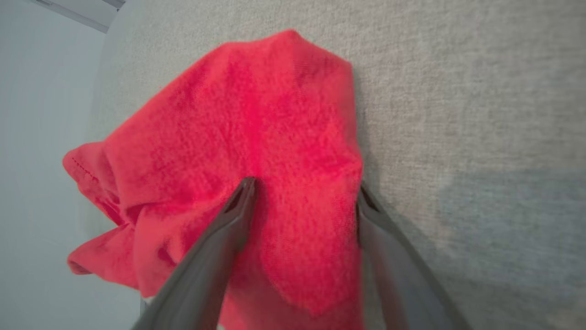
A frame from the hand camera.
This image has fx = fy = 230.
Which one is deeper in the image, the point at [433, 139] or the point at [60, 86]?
point at [60, 86]
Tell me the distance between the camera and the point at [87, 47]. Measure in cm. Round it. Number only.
74
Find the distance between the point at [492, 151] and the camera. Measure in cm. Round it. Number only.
8
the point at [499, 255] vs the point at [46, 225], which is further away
point at [46, 225]
